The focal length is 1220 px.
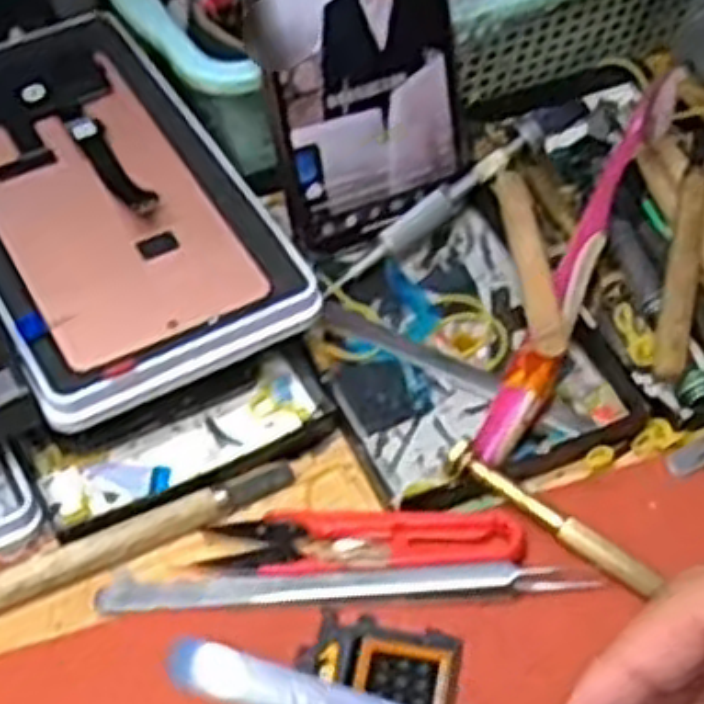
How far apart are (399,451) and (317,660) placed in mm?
84

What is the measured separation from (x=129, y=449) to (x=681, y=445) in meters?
0.19

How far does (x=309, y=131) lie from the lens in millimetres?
450

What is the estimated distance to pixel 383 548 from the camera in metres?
0.38

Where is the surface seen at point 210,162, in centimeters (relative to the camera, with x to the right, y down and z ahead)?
(-5.2, -6.9, 44.7)

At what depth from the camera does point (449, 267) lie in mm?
475

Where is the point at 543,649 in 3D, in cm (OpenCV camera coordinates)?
(5.8, 9.0, 36.6)

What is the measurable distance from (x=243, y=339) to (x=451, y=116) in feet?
0.43

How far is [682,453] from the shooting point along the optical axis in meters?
0.41

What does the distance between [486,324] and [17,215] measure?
0.17 m

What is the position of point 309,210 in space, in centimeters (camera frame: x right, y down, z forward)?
(-1.6, -5.4, 46.5)

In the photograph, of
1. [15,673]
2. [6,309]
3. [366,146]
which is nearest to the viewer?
[15,673]

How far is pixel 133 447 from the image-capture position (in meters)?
0.42

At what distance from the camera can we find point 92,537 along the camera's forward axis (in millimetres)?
388

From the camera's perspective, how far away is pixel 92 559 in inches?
15.18

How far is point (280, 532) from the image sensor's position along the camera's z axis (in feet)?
1.29

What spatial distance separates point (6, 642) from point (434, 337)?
0.18 meters

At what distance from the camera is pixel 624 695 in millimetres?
270

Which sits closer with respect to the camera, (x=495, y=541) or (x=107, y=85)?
(x=495, y=541)

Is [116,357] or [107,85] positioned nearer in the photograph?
[116,357]

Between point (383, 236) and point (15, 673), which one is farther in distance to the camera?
point (383, 236)

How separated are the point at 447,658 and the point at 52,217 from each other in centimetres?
20.5

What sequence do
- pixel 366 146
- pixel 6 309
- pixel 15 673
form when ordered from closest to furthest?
pixel 15 673 → pixel 6 309 → pixel 366 146
